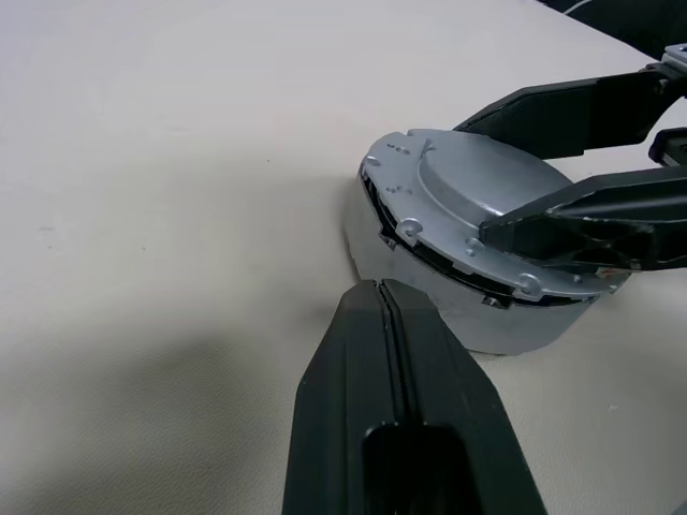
In this picture, how far from the camera is the round silvery lid at (483, 197)?
Answer:
12.7 cm.
Less than 18 cm between the lens and the surface at (561, 237)?
Answer:
Yes.
What's the camera depth reading for the motor housing at (472, 313)?
Answer:
12.5 cm.
